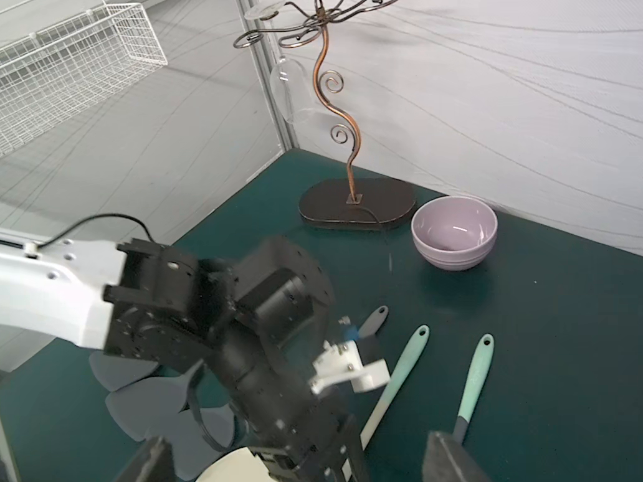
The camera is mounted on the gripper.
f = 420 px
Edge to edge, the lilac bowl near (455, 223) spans 11.7 cm.
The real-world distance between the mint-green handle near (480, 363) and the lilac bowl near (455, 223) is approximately 20.6 cm.
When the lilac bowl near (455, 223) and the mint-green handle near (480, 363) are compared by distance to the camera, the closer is the mint-green handle.
